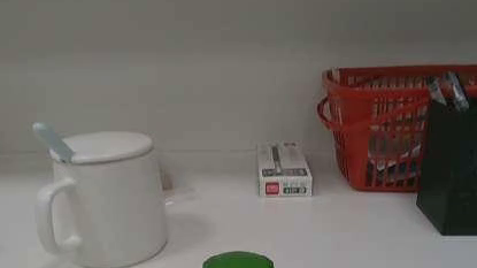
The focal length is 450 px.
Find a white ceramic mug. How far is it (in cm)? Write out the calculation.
Position in the image: (112, 209)
Edges: (37, 200), (163, 200)
Size in the image = 163 - 37 = 126 px
Real size ≈ 10.3 cm
Depth = focal length * real size / size in the image = 450 * 10.3 / 126 = 36.8 cm
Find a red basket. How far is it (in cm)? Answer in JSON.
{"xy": [377, 104], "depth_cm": 44.0}
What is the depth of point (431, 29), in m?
0.573
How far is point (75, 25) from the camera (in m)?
0.636
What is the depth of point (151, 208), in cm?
37.4
